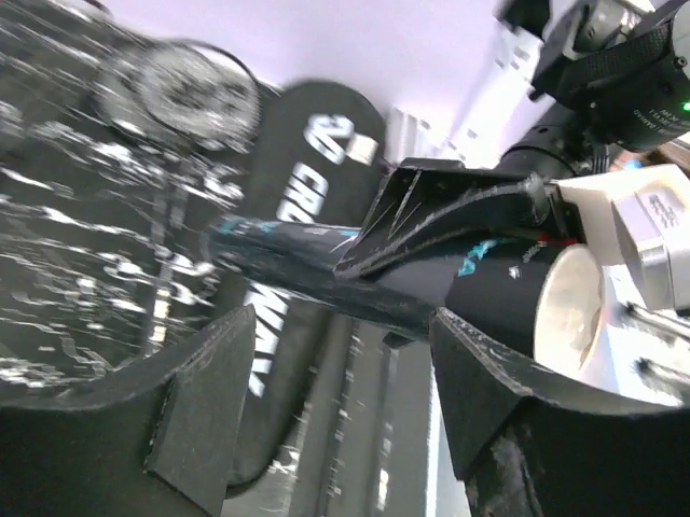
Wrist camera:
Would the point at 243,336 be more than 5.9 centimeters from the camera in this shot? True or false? True
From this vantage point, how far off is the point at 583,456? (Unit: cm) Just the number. 5.3
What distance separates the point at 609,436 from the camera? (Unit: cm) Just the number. 4.7
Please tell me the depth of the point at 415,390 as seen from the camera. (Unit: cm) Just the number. 55.8
